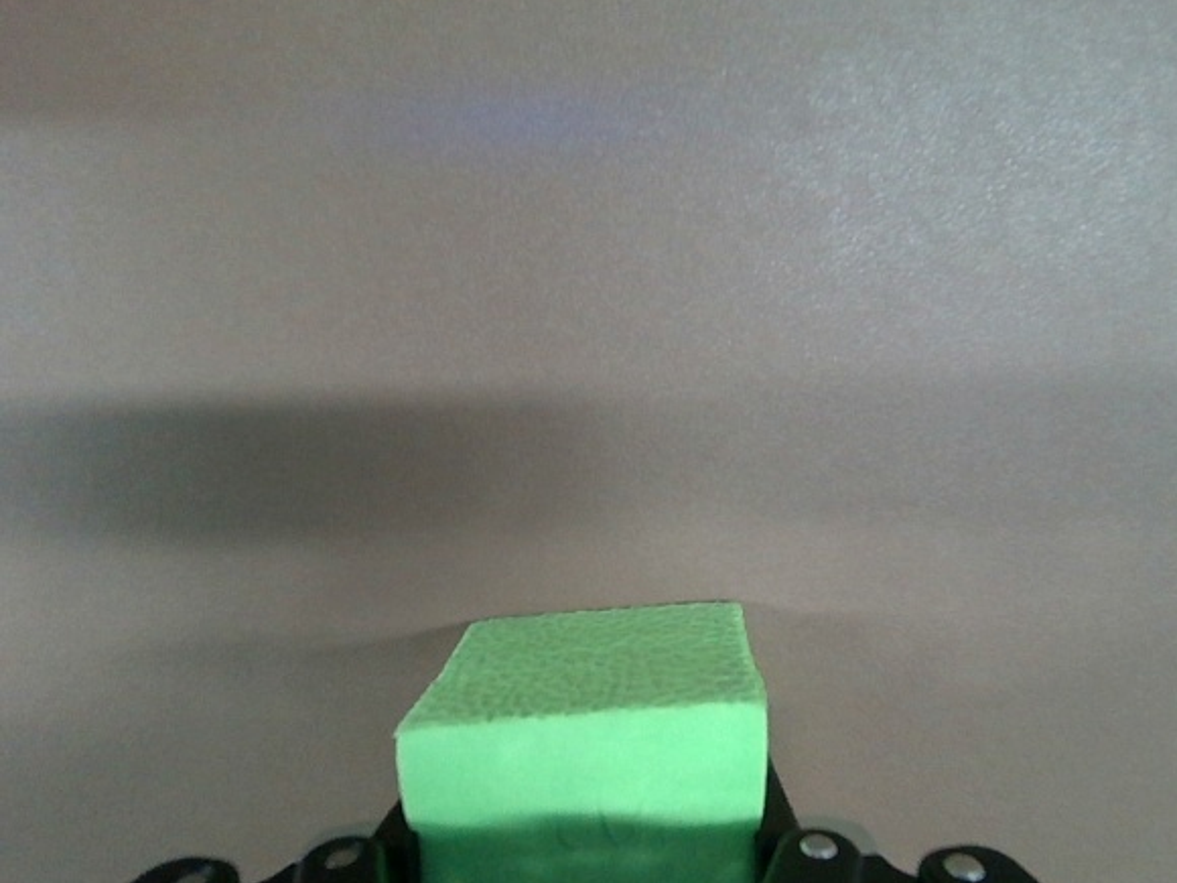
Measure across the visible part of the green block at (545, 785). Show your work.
True size ≈ 5.3 cm
Edges: (400, 785), (764, 785)
Size in pixels = 764 - 400 = 364 px
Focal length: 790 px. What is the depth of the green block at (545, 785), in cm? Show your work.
Depth = focal length · true size / size in pixels = 790 · 5.3 / 364 = 11.5 cm
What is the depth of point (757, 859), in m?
0.117
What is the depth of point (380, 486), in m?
0.164
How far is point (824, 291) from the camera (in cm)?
15.8
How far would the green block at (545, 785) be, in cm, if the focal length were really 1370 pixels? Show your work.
Depth = focal length · true size / size in pixels = 1370 · 5.3 / 364 = 19.9 cm
